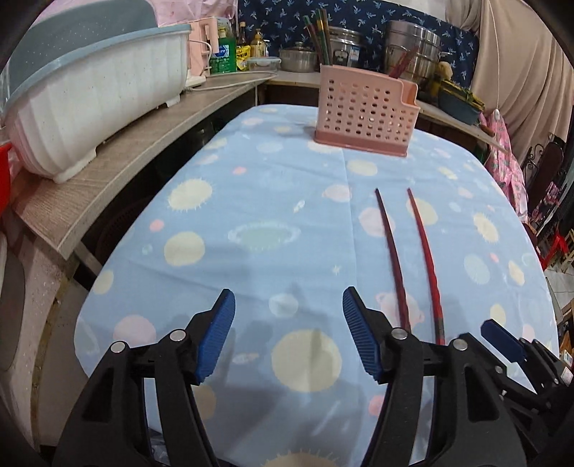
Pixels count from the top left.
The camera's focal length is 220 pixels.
Pixel (139,194) and pixel (208,259): which is further from the camera? Format: JSON -> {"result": "pixel (139,194)"}
Which is the more distant of pixel (389,268) and pixel (223,119)? Format: JSON -> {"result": "pixel (223,119)"}
Compare pixel (224,56) with pixel (387,356): which one is closer to the camera? Format: JSON -> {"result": "pixel (387,356)"}
Depth to pixel (460,144), please. Report lengths in cm. Format: JSON -> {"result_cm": 72.3}
Compute the norm of the vector from pixel (223,119) to pixel (460,144). Report lengths in cm. Format: JSON -> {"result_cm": 101.0}
Taking depth into account, what's the distance between pixel (387,356) and pixel (224,56), in cm? Format: JSON -> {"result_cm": 94.6}
